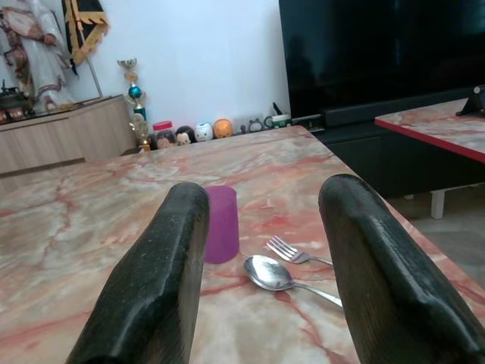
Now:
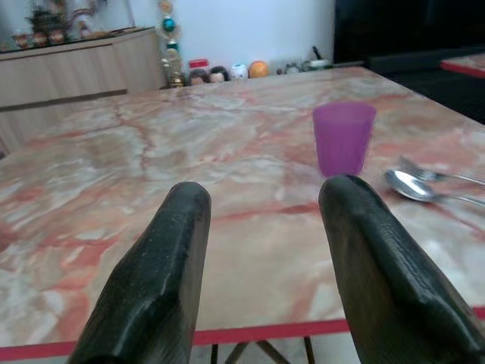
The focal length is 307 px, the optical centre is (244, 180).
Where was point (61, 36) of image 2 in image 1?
[19, 113]
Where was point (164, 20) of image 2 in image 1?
[130, 89]
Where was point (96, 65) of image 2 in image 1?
[53, 137]
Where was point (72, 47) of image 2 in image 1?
[29, 123]
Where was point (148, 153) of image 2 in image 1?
[59, 235]
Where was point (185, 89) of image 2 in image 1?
[134, 157]
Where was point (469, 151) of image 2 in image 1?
hidden
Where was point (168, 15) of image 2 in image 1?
[133, 84]
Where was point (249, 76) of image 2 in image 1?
[214, 135]
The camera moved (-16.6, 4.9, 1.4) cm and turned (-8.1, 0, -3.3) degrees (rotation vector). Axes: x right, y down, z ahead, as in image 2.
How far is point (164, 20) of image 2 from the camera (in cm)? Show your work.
Match in image 1: (130, 89)
Lens distortion: small
With the camera's turn undone = (130, 89) rotated by (8.1, 0, 3.3) degrees = (131, 32)
Shift in x = 131 - 164 = -33 px
Pixels from centre = 131 - 244 = -113 px
Depth = (focal length · move right - pixels from centre · move ahead) / shift = (307 · (-16.6) - (-113) · 1.4) / (-33) = (-5096.2 - (-158.2)) / (-33) = -4938 / (-33) = 149.6 cm
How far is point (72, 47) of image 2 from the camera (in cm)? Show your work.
Match in image 1: (29, 123)
Lens distortion: small
With the camera's turn undone = (29, 123) rotated by (8.1, 0, 3.3) degrees = (25, 64)
Shift in x = 25 - 72 = -47 px
Pixels from centre = 25 - 244 = -219 px
Depth = (focal length · move right - pixels from centre · move ahead) / shift = (307 · (-16.6) - (-219) · 1.4) / (-47) = (-5096.2 - (-306.6)) / (-47) = -4789.6 / (-47) = 101.9 cm
